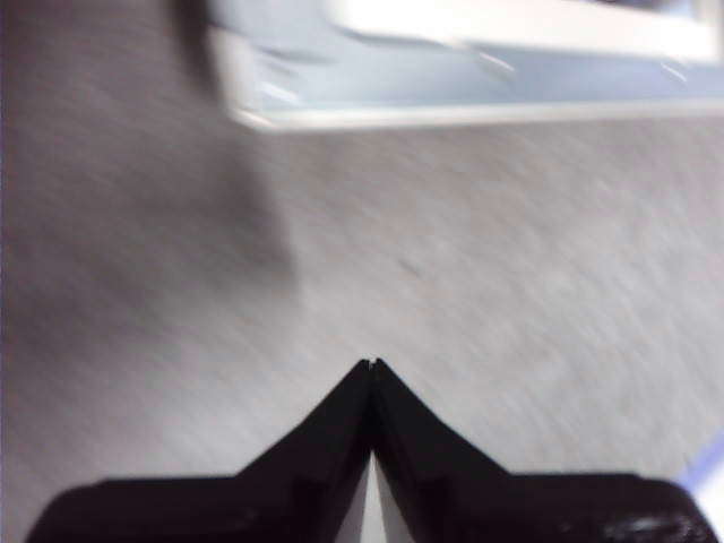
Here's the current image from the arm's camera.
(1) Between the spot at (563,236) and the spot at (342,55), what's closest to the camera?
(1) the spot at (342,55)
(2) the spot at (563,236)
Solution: 1
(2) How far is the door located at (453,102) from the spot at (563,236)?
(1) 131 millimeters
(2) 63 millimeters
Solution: 1
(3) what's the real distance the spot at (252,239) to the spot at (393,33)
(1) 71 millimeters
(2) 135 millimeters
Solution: 1
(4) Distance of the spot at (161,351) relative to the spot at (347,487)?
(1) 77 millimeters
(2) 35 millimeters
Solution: 1
